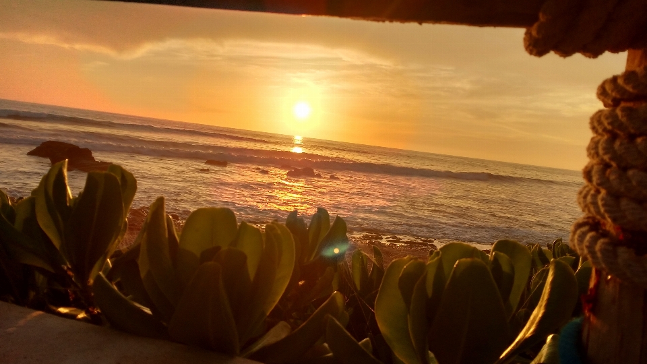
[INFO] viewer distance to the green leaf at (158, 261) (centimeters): 66.1
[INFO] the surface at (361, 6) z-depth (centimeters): 62.4
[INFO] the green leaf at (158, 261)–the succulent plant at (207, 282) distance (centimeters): 6.9
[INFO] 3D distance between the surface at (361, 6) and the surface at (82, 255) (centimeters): 39.5
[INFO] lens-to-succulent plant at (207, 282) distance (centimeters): 62.6
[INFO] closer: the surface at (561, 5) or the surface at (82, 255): surface at (561, 5)
